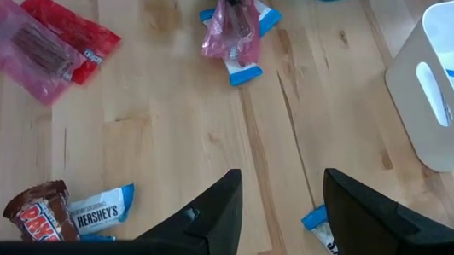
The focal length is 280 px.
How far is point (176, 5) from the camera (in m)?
0.31
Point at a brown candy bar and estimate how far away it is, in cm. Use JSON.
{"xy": [37, 211], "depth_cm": 20.1}
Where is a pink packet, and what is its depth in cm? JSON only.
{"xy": [35, 57], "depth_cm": 26.8}
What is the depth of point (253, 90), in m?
0.28
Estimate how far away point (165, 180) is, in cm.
24.9
